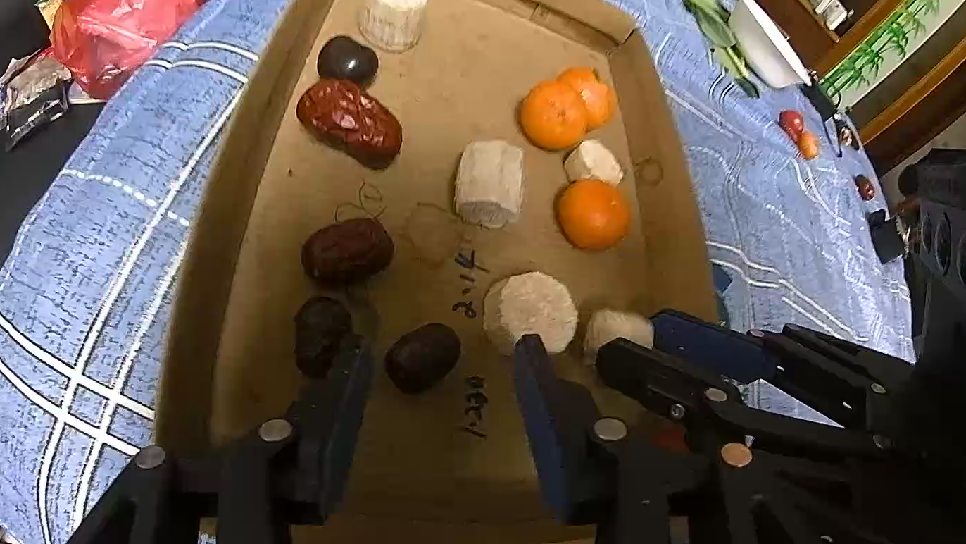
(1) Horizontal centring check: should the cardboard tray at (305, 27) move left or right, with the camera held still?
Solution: right
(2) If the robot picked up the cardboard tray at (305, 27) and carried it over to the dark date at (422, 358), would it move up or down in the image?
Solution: down
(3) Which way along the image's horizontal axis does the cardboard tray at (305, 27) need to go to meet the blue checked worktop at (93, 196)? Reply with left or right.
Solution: left
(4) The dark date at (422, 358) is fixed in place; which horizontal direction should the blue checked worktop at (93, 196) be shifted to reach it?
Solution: right
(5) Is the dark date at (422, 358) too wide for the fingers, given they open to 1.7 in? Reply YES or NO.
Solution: NO
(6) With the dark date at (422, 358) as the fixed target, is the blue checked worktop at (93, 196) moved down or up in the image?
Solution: down
